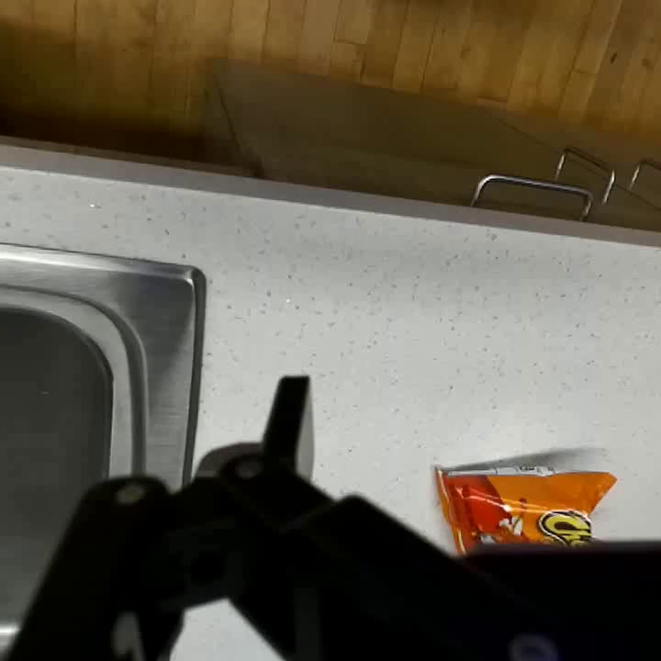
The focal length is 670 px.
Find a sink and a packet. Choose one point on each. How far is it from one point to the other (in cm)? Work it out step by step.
Sink: at (167, 321), depth ≈ 37.5 cm
Packet: at (525, 505), depth ≈ 46.9 cm
Difference across the image ≈ 25.5 cm
Depth difference = 46.9 - 37.5 = 9.4 cm
Total distance = sqrt(difference across the image^2 + depth difference^2) = sqrt(25.5^2 + 9.4^2) = 27.2 cm
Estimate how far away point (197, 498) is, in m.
0.115
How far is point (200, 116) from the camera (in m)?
1.139
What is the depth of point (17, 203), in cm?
32.9
